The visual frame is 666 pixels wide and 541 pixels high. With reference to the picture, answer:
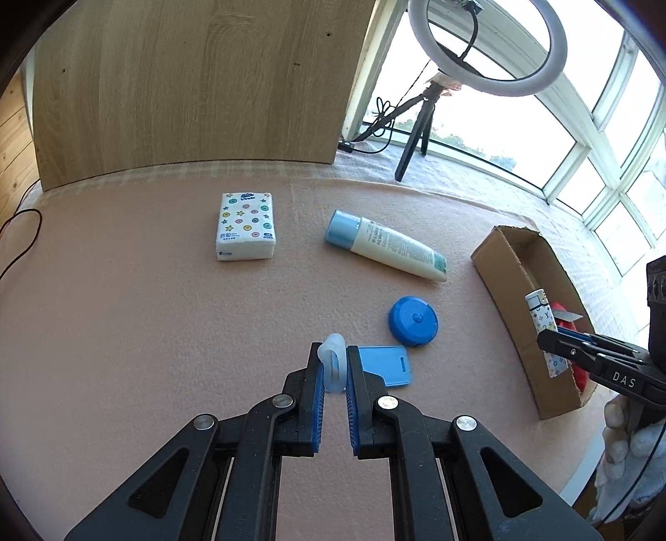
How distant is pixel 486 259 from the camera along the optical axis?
29.5 centimetres

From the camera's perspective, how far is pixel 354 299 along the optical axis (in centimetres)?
24.1

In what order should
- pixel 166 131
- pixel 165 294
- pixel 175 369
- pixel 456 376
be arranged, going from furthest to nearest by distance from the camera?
pixel 166 131
pixel 456 376
pixel 165 294
pixel 175 369

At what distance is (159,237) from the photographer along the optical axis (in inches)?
8.75

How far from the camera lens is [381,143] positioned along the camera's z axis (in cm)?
48.6

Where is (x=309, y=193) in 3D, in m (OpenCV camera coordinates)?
(-0.033, -0.115, 0.315)

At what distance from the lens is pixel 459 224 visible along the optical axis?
0.37m

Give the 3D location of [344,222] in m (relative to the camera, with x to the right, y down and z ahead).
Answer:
(0.011, -0.062, 0.256)

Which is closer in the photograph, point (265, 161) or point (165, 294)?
point (165, 294)

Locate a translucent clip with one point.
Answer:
[333, 366]

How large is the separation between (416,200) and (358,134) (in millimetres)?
197

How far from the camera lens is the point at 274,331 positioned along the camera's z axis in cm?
20.3

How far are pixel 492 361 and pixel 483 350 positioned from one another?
0.02 meters

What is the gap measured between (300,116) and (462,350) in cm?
36.3

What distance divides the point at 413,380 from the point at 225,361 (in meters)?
0.16

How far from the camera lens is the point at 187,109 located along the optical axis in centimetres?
24.6

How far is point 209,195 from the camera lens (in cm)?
27.4

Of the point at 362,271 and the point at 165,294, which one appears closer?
the point at 165,294
